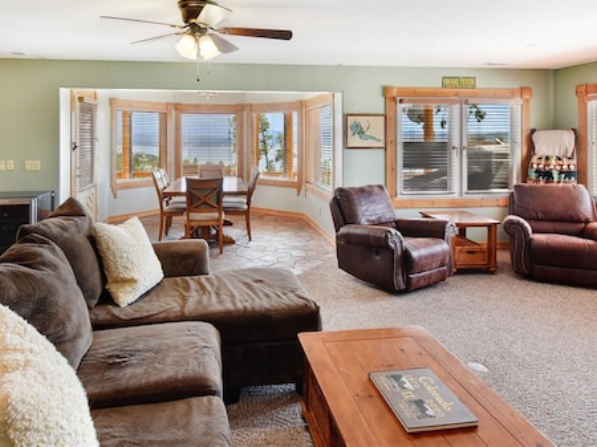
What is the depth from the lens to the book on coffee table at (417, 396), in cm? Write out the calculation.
Edges: (369, 374), (478, 424)
Physical size across the line of sight ≈ 42.2 cm
Size in pixels = sqrt((478 - 369)^2 + (424 - 374)^2) = 120 px
Focal length ≈ 480 px
Depth = focal length * physical size / size in pixels = 480 * 42.2 / 120 = 168.8 cm
